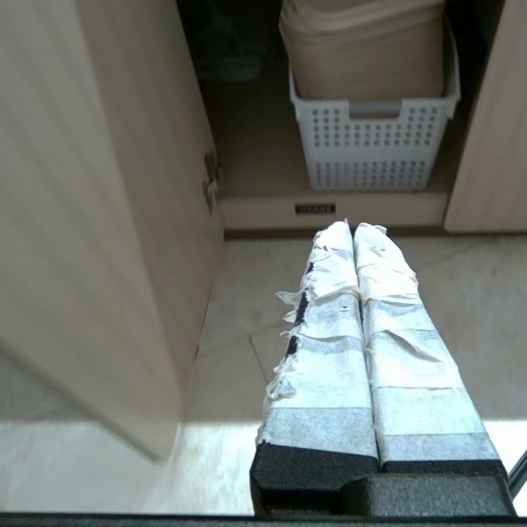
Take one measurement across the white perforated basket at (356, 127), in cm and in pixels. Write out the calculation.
Actual size: about 24.6 cm
Endpoints: (302, 140), (455, 106)
Size in the image = sqrt((455 - 302)^2 + (140 - 106)^2) = 157 px
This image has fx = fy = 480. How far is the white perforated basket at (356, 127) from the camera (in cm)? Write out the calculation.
Distance from the camera = focal length * actual size / size in the image = 480 * 24.6 / 157 = 75.2 cm
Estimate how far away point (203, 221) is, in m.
0.75
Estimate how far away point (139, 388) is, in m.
0.56
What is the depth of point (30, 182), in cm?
36.5
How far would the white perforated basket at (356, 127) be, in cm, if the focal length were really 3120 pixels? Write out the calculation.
Distance from the camera = focal length * actual size / size in the image = 3120 * 24.6 / 157 = 488.9 cm
